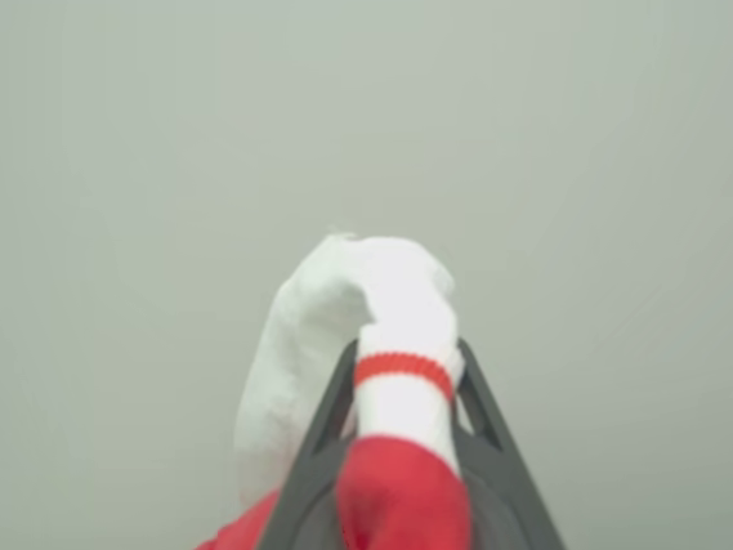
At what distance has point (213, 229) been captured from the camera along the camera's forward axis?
480 millimetres

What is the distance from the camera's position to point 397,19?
0.42m

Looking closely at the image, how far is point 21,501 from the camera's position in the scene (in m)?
0.58

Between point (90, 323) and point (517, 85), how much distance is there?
37.1 cm

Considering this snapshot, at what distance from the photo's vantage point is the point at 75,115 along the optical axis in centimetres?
45.9

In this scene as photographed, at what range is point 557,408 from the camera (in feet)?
1.67

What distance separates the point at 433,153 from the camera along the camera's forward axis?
447 millimetres

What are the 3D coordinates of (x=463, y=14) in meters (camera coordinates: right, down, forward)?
(0.063, -0.168, 0.415)

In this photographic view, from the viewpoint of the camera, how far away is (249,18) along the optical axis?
16.85 inches

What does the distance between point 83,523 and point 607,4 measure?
2.001ft

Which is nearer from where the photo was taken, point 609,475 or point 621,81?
point 621,81

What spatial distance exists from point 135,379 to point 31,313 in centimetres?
9.4

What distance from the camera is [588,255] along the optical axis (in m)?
0.46

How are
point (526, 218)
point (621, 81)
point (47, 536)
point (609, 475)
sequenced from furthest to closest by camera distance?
point (47, 536)
point (609, 475)
point (526, 218)
point (621, 81)

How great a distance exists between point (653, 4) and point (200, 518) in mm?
549

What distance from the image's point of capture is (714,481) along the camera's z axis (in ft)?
1.71

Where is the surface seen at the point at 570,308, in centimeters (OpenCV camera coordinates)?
(15.7, 2.7, 47.7)

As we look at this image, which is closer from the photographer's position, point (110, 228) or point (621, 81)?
point (621, 81)

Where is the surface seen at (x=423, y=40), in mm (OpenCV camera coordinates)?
(38, -154, 423)

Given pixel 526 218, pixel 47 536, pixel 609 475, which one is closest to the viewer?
pixel 526 218

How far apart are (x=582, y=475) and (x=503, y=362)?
5.34 inches

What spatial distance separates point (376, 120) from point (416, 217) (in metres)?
0.07
